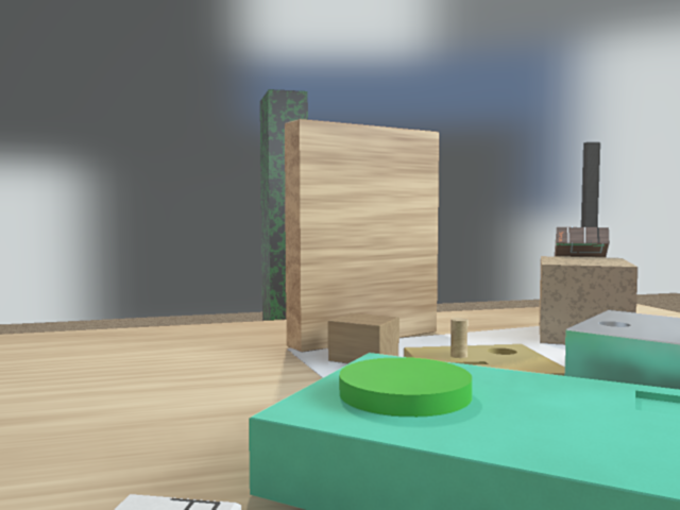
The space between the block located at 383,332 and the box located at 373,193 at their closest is 1.4 centimeters.
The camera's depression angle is 4 degrees.
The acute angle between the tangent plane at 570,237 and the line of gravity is 32 degrees.
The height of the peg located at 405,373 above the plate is 0.8 centimeters.
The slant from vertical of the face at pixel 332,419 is 90 degrees.
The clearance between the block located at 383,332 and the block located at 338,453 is 7.5 centimeters.
